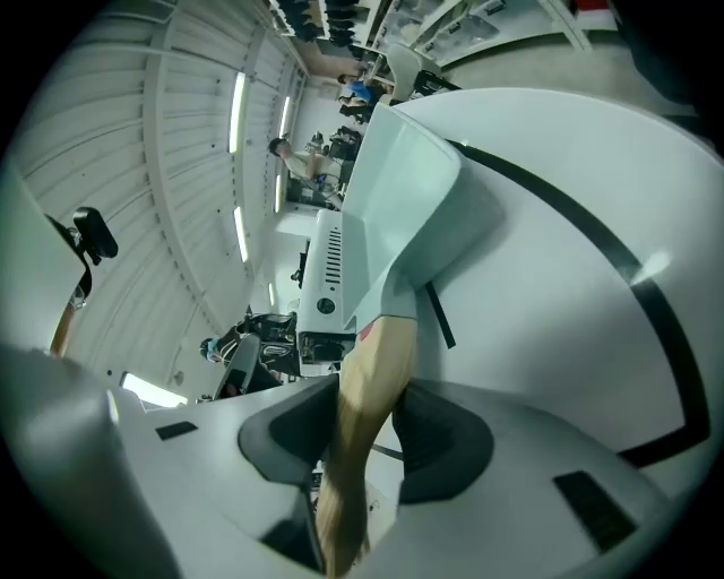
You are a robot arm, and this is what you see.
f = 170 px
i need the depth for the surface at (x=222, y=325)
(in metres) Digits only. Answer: 2.931
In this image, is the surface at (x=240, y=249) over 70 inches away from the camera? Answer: Yep
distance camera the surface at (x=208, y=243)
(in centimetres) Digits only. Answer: 240.3
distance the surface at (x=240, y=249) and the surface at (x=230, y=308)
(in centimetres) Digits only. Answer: 158.5
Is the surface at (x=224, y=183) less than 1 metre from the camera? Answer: Nope
